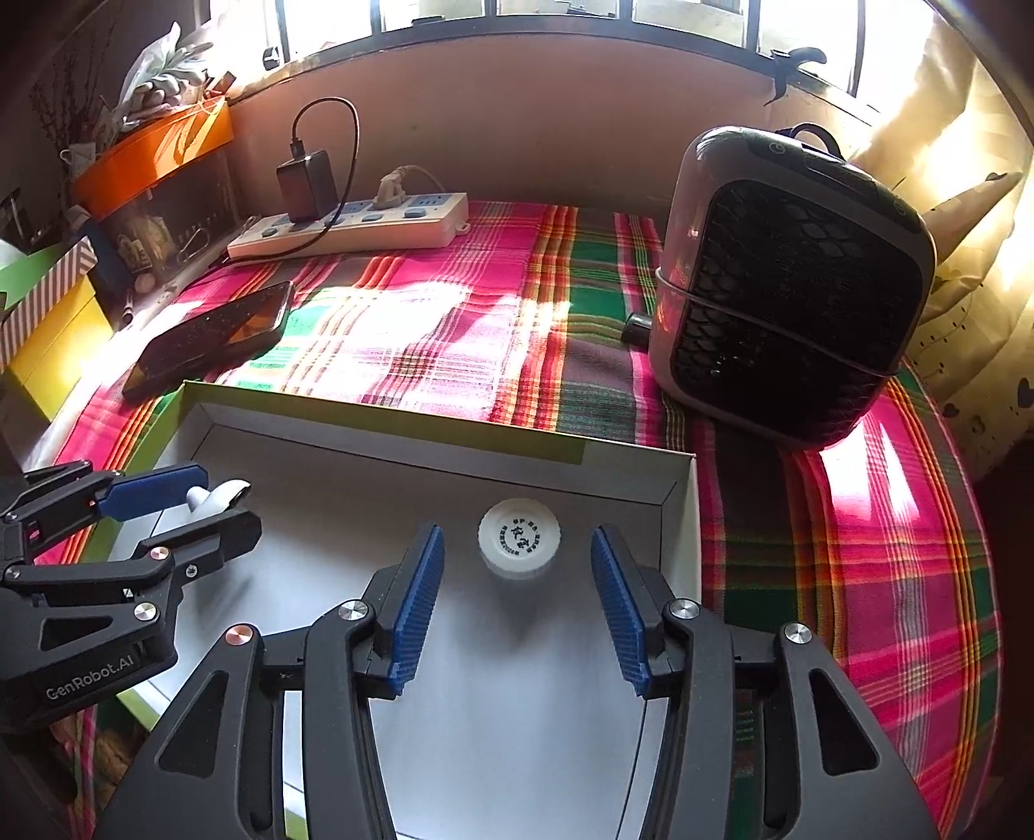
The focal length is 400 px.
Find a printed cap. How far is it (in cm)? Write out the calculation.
Location: (519, 537)
Edge pixels: (478, 536), (559, 541)
Apparent span = √((559 - 478)² + (541 - 536)²) = 81 px
Actual span ≈ 2.6 cm
Depth = focal length × actual span / apparent span = 400 × 2.6 / 81 = 12.8 cm
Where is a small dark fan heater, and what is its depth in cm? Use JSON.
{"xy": [789, 285], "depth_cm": 11.0}
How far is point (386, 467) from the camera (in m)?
0.161
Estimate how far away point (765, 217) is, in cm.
9.9
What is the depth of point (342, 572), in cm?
13.4
